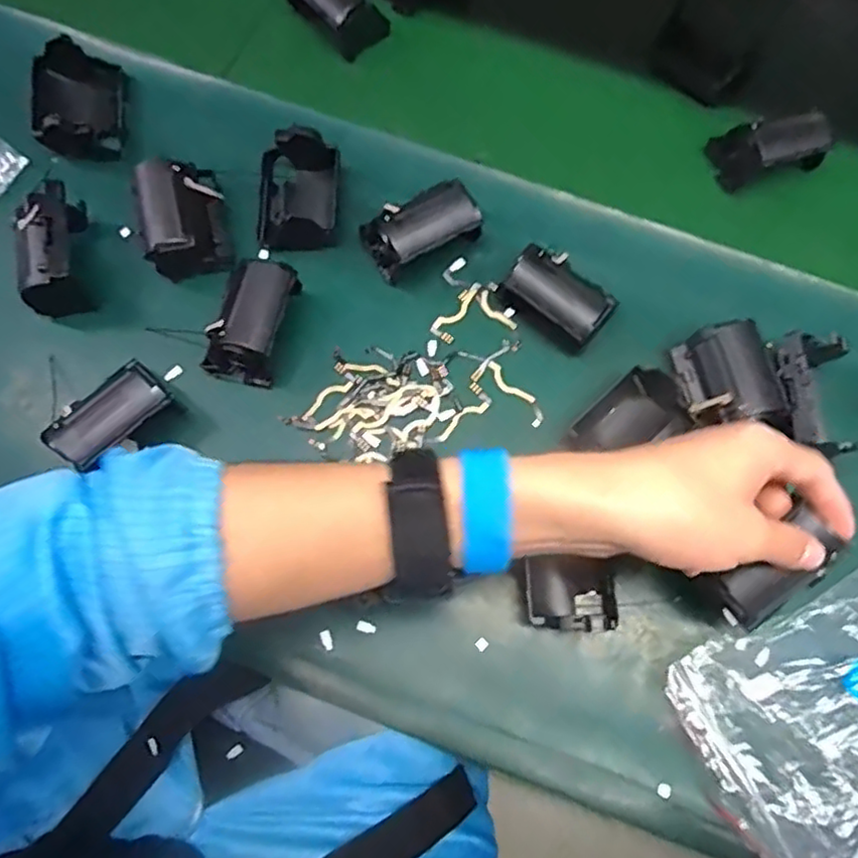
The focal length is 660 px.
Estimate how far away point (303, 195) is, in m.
0.418
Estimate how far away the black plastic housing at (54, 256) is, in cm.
41.8
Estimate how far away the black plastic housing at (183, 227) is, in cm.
43.0
